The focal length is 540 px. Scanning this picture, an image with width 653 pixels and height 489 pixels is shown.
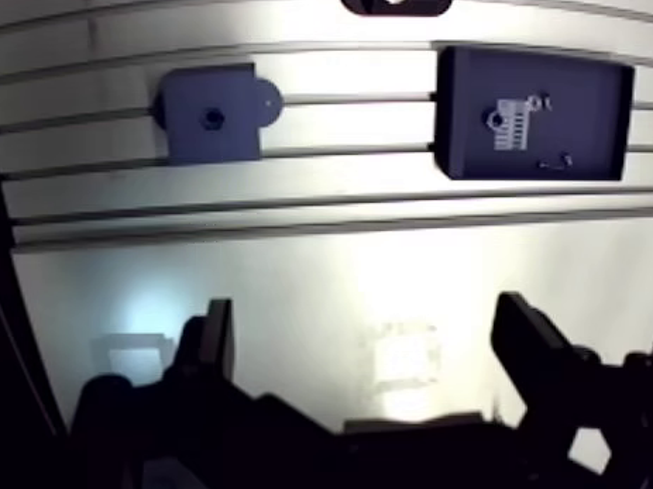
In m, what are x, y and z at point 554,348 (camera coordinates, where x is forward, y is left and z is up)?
(0.139, -0.064, -0.028)

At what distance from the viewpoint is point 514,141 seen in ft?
1.704

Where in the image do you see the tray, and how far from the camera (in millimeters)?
(597,110), 516 millimeters

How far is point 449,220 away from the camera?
1.807ft

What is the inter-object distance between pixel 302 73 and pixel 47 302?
357mm

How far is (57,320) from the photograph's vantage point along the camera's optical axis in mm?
536

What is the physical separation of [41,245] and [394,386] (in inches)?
16.81

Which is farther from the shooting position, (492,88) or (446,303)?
(446,303)

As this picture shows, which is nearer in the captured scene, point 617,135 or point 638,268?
point 617,135

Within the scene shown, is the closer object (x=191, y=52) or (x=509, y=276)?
(x=191, y=52)

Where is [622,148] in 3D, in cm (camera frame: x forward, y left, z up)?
(51.4, -32.1, 10.2)

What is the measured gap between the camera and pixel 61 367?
0.561m

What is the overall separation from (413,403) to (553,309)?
0.669 feet

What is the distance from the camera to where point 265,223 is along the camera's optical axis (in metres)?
0.533

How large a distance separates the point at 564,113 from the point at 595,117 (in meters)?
0.041

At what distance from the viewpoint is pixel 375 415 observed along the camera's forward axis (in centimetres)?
63.8

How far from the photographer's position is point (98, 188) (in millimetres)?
496

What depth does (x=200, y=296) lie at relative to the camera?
546mm
